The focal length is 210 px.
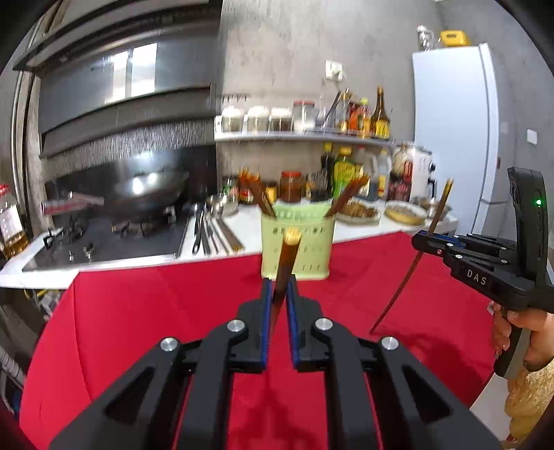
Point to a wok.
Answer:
(145,189)

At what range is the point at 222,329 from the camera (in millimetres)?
75

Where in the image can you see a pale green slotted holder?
(304, 242)

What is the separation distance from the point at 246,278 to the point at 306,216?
0.183m

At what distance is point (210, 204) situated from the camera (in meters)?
0.733

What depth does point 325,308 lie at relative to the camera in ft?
1.147

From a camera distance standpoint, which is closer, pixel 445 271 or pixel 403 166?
pixel 445 271

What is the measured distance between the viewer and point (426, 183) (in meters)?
0.858

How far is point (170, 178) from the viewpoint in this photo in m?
0.722

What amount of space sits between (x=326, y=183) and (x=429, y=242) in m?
0.769

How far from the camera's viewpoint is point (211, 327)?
0.306 meters

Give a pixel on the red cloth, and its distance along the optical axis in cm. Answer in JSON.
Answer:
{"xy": [137, 304], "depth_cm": 33.0}

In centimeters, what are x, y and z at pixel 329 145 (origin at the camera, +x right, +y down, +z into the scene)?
(23.3, -38.3, 86.4)

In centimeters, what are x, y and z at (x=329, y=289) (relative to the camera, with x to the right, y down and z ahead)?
(10.2, 10.9, 39.7)

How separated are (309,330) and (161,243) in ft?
1.881

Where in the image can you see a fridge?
(456, 138)

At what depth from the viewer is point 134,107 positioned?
1.921ft

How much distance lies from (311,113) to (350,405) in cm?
87.1

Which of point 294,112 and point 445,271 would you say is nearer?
point 445,271

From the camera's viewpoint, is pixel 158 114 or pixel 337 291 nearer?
pixel 337 291

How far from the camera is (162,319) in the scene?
12.13 inches
